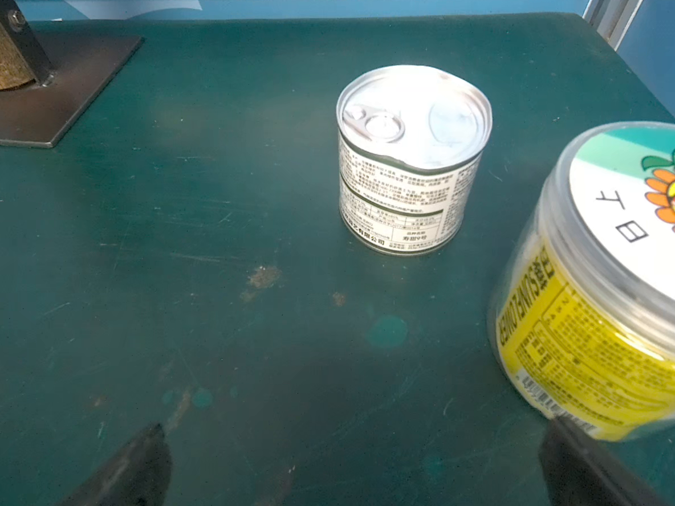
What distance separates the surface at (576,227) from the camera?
12.0cm
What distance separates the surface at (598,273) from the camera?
11.5cm
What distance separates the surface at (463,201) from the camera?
20.0cm
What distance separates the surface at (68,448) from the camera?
16.2cm
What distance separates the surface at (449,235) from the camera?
21.5cm
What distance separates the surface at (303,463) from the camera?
15.9cm
